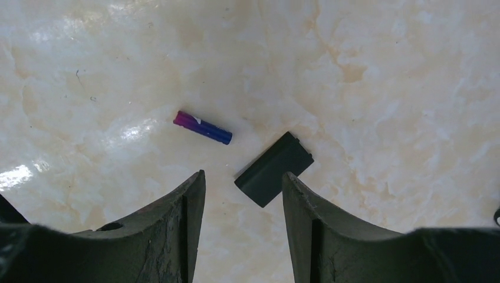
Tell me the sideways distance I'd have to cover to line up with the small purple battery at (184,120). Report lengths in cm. left 4.2cm
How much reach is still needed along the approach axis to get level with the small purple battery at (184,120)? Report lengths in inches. 1.9in
